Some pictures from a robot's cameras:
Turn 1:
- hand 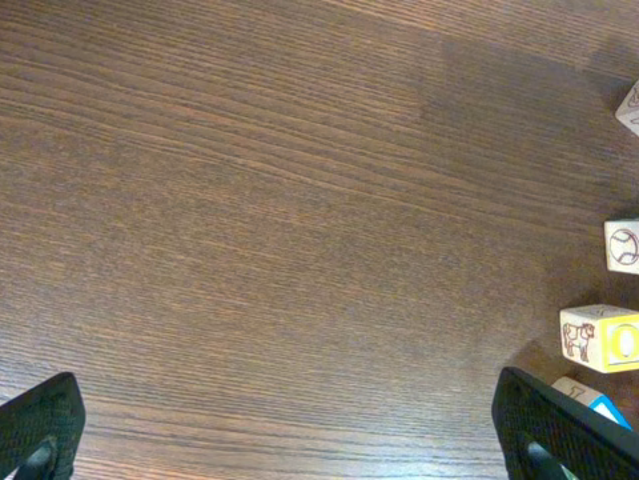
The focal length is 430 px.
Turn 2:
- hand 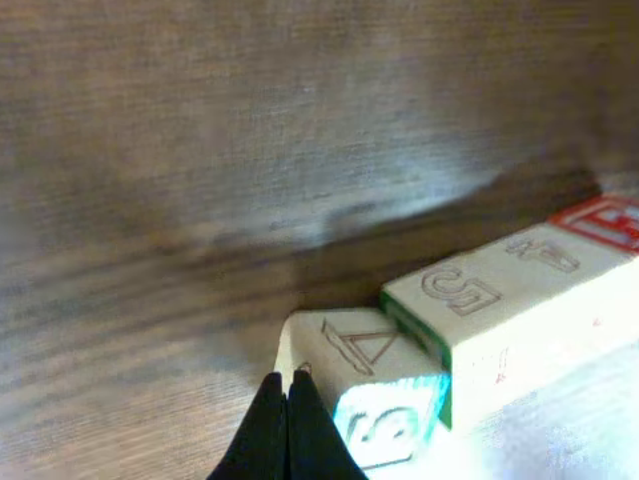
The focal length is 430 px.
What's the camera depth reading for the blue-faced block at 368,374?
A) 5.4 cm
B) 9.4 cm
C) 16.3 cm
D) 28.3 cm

B) 9.4 cm

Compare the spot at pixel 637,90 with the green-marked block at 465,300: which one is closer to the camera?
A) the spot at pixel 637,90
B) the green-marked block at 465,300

B) the green-marked block at 465,300

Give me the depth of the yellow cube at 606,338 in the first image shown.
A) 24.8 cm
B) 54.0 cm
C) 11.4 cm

A) 24.8 cm

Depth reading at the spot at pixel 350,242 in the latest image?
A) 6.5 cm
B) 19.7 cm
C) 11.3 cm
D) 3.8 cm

C) 11.3 cm

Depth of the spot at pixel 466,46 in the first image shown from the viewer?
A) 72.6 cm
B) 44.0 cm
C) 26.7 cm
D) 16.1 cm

C) 26.7 cm

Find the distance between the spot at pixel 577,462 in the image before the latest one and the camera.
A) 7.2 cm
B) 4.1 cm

A) 7.2 cm

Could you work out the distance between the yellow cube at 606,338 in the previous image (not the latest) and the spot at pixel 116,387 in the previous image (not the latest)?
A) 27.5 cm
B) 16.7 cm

A) 27.5 cm

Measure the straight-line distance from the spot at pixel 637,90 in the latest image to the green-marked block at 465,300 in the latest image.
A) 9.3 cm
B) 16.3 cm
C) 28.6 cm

A) 9.3 cm

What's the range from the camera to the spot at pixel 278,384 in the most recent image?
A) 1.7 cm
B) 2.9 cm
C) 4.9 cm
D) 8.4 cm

D) 8.4 cm

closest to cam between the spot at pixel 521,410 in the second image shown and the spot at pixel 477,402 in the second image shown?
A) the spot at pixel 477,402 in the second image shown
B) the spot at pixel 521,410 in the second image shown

A) the spot at pixel 477,402 in the second image shown

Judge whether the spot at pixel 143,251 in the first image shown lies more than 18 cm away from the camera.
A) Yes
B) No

A) Yes

